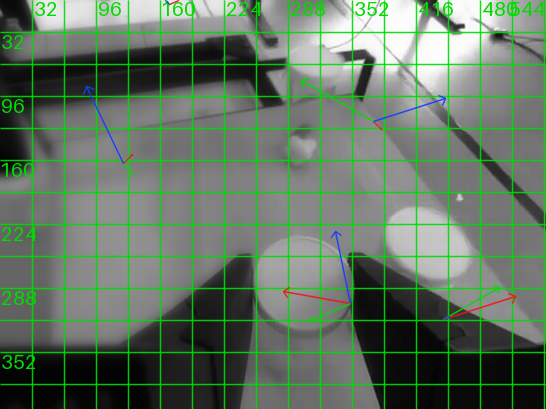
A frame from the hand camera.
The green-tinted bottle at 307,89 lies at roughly 173 millimetres from the camera.
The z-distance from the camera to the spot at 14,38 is 514 millimetres.
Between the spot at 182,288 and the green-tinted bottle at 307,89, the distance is 107 millimetres.
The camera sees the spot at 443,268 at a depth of 107 millimetres.
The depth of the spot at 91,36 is 540 millimetres.
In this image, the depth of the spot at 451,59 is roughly 2275 millimetres.
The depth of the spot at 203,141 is 216 millimetres.
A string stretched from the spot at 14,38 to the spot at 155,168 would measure 486 millimetres.
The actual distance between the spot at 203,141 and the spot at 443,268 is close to 153 millimetres.
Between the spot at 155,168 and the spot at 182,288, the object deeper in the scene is the spot at 155,168.
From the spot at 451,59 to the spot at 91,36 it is 2308 millimetres.
